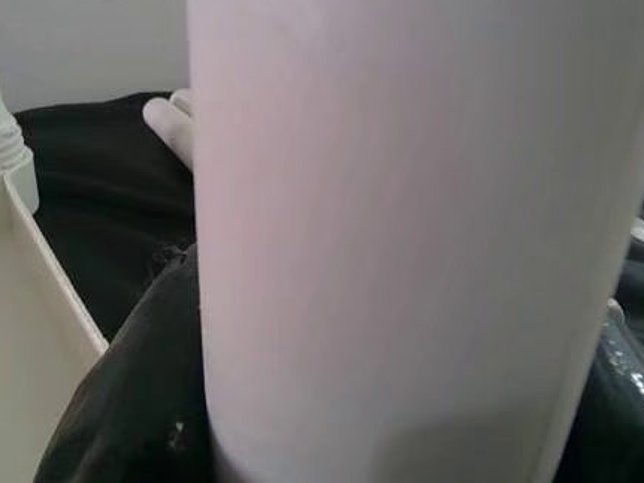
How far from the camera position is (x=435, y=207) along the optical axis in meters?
0.053

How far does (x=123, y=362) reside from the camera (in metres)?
0.062

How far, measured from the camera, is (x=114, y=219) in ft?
0.991

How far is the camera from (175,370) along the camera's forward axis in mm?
62

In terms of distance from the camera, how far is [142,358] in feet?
0.205

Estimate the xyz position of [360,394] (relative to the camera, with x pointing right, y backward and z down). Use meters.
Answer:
(0.003, -0.055, 0.013)

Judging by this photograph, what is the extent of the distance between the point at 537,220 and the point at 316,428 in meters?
0.027

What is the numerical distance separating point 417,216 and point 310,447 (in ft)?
0.076

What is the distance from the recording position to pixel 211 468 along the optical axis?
6.2 cm

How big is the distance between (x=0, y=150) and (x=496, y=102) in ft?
1.128

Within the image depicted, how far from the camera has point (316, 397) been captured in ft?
0.179

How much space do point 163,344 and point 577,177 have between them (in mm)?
44

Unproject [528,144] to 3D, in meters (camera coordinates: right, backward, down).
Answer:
(0.017, -0.050, -0.008)

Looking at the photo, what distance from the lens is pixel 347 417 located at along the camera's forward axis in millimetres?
55

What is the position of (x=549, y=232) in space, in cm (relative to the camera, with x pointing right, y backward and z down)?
(2.0, -5.5, -0.1)

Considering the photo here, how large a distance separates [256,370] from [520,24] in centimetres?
3.7

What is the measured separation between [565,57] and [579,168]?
1.0 cm

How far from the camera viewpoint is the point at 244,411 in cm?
5.8
